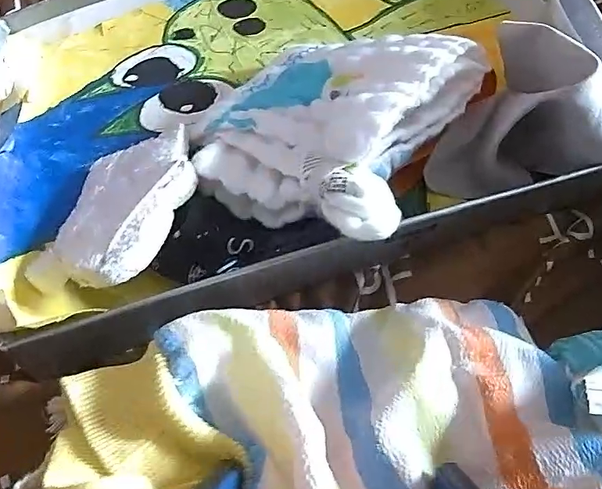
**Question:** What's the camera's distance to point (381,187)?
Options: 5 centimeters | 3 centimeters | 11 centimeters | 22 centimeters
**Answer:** 22 centimeters

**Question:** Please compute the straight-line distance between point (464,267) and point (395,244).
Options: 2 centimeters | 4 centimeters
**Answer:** 4 centimeters

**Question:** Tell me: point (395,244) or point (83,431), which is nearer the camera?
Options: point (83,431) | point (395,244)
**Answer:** point (83,431)

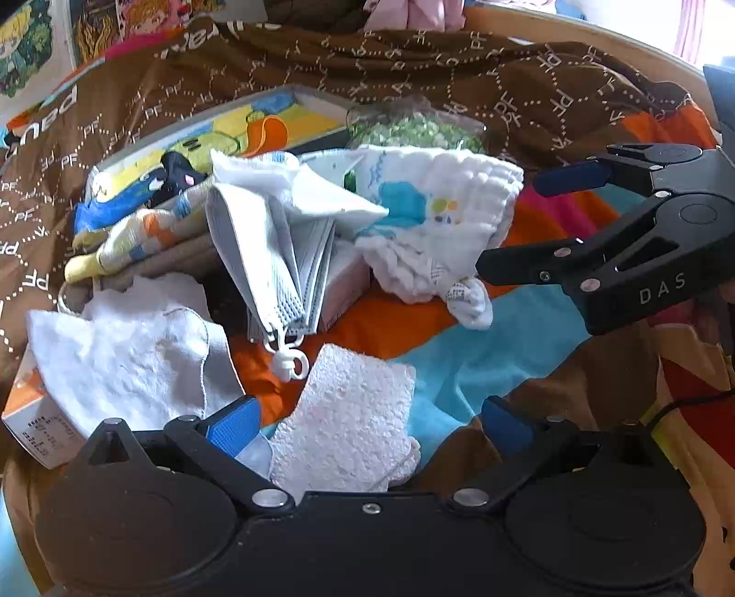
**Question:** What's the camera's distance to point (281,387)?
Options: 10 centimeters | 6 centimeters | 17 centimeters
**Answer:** 17 centimeters

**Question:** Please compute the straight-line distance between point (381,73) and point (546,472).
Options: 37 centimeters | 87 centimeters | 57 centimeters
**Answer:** 57 centimeters

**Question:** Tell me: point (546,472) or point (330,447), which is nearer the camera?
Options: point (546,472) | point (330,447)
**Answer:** point (546,472)

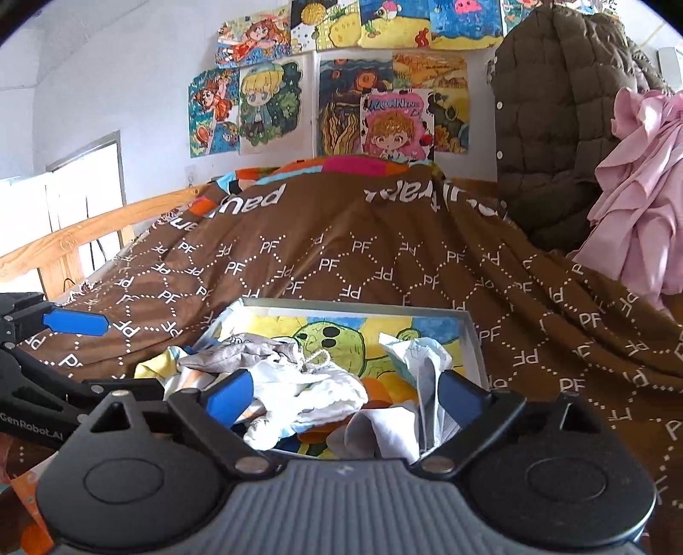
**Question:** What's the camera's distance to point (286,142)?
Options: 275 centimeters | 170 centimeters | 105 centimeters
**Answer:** 105 centimeters

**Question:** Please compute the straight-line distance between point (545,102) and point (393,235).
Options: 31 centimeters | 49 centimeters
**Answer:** 49 centimeters

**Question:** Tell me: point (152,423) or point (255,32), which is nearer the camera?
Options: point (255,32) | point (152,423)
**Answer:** point (152,423)

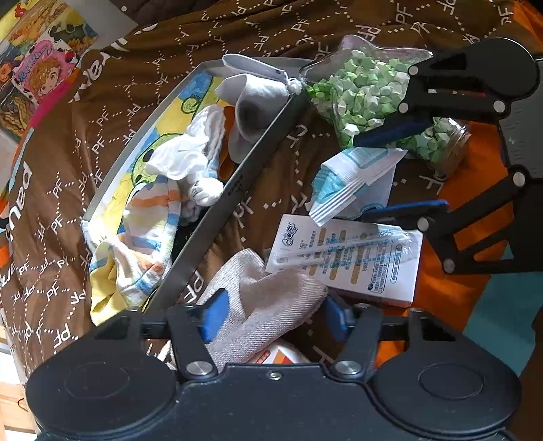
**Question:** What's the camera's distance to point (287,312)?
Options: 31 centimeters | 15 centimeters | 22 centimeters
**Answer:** 15 centimeters

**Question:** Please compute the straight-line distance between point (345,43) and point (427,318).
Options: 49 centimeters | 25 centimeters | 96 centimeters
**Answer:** 25 centimeters

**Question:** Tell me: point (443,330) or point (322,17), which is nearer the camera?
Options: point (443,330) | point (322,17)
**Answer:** point (443,330)

